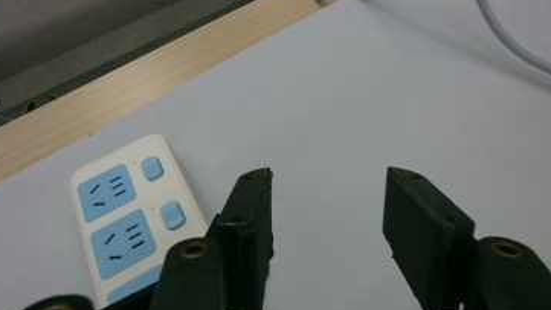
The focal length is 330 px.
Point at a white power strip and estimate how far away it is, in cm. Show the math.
Position in the image: (136, 206)
Edge pixels: (83, 242), (189, 189)
Span in pixels = √((189 - 83)² + (242 - 189)²) = 119 px
Actual span ≈ 7.0 cm
Distance from the camera = focal length × actual span / span in pixels = 330 × 7.0 / 119 = 19.4 cm
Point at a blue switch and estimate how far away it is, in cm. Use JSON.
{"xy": [173, 216], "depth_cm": 20.5}
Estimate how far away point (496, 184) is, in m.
0.238
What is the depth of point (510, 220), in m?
0.223
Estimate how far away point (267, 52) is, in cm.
33.0
